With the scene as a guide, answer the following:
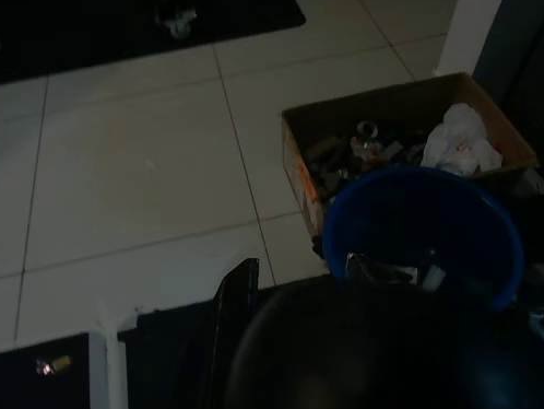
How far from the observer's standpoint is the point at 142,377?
805mm

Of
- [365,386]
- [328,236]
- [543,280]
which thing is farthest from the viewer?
[543,280]

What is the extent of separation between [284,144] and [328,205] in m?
0.176

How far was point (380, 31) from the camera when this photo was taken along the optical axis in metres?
1.393

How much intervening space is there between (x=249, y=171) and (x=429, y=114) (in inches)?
17.60

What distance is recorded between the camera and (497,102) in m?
1.058

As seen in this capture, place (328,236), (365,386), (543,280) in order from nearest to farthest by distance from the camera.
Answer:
1. (365,386)
2. (328,236)
3. (543,280)

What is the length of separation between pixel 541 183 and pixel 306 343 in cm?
108.1

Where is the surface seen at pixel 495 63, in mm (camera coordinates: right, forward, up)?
(485, 968, 305)

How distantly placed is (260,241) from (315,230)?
138 millimetres

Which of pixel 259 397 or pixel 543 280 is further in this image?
pixel 543 280

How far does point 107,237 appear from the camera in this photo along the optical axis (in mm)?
1002

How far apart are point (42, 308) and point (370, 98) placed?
828 millimetres

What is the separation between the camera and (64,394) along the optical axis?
2.616 ft

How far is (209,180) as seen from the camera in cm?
107.8

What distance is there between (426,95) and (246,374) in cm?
102.3

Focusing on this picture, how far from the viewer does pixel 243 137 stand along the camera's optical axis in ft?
3.794

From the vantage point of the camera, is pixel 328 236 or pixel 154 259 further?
pixel 154 259

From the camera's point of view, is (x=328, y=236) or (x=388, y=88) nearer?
(x=328, y=236)

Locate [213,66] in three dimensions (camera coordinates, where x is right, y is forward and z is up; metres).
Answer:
(-0.175, 1.333, 0.413)

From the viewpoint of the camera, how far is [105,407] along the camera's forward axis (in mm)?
780

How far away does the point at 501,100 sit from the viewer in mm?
1053

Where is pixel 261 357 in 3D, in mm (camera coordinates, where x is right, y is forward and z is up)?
(-2, 92, -31)
